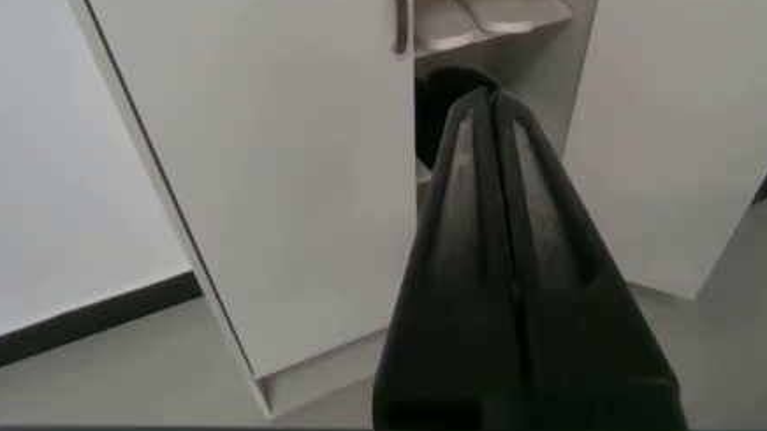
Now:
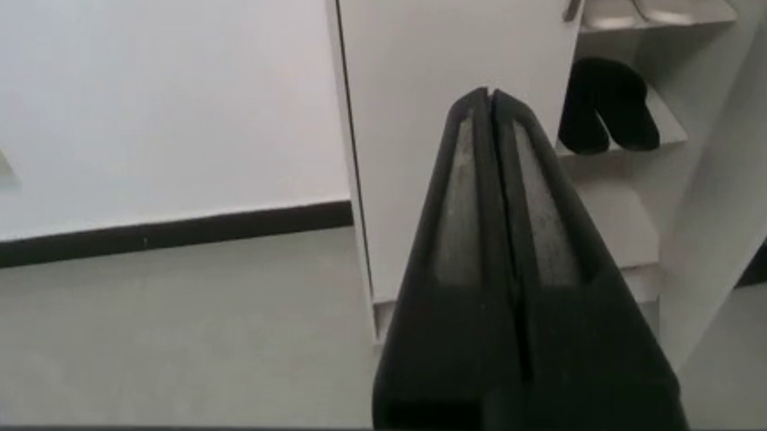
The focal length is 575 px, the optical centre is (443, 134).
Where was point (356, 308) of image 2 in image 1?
[236, 387]
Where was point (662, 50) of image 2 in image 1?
[510, 51]
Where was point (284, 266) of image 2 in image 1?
[149, 353]
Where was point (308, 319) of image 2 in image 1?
[188, 407]
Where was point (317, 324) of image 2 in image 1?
[199, 410]
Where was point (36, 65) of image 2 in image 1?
out of view
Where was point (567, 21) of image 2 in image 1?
[398, 53]
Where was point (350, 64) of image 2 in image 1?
[155, 142]
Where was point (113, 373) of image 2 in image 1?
out of view
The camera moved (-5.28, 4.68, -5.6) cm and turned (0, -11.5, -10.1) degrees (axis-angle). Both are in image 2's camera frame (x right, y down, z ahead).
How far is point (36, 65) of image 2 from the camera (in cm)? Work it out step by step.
Same point in image 1: out of view, so can't triangulate
Estimated depth ≈ 92.9 cm
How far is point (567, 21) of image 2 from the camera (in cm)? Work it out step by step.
Same point in image 1: (398, 53)
Lens distortion: small
Without the rotation = (398, 53) rotated by (0, 11.5, 10.1) degrees = (528, 56)
Parallax in x = 528 - 567 = -39 px
Pixels from centre = 528 - 443 = 85 px
Depth = (focal length * move right - pixels from centre * move ahead) / parallax = (575 * (-5.28) - 85 * (-5.6)) / (-39) = (-3036 - (-476)) / (-39) = -2560 / (-39) = 65.6 cm
